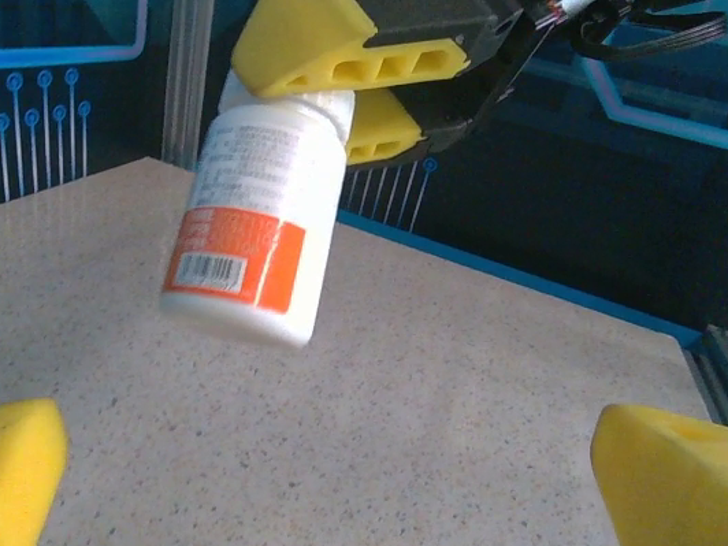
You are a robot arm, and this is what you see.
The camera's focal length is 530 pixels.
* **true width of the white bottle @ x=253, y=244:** 4 centimetres
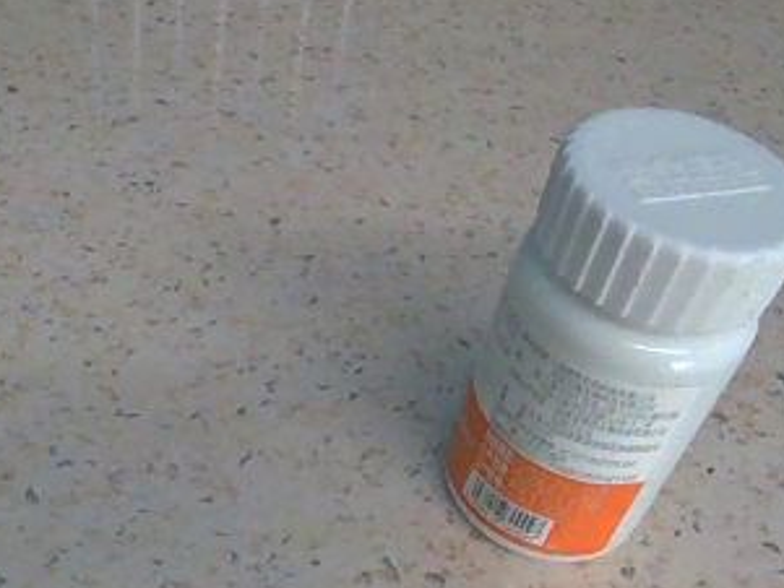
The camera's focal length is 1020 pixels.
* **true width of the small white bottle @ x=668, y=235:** 4 centimetres
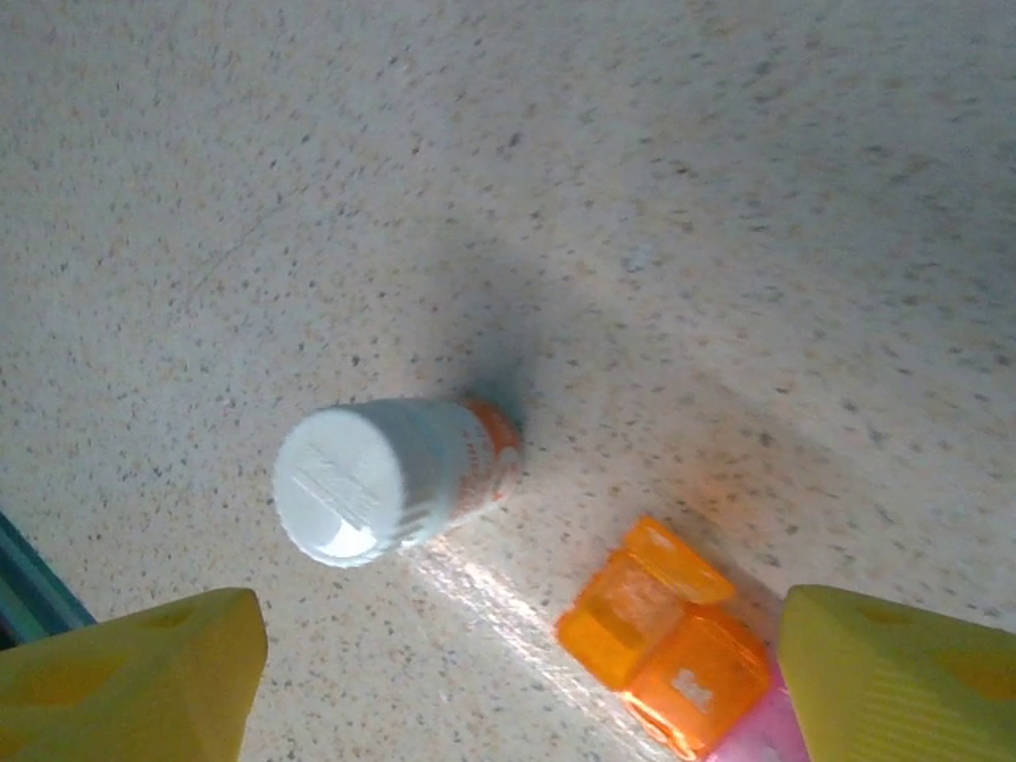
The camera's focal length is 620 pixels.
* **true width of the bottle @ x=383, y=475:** 4 centimetres
